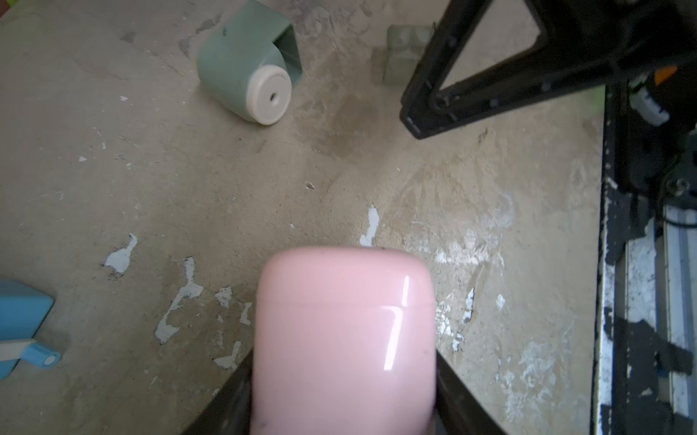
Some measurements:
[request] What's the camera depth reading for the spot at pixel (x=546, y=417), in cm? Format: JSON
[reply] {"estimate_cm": 17.1}
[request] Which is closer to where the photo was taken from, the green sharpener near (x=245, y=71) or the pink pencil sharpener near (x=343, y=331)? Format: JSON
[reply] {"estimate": "pink pencil sharpener"}
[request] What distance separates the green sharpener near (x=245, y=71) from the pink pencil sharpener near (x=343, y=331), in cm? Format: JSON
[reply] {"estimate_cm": 20.6}
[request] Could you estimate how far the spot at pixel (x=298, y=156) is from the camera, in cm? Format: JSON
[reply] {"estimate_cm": 23.5}
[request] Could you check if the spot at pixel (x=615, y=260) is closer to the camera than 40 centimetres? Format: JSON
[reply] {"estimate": true}
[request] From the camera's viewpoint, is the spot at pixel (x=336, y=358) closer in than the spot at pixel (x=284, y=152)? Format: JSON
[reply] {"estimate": true}
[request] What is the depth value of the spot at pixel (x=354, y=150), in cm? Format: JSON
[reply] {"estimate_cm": 23.6}
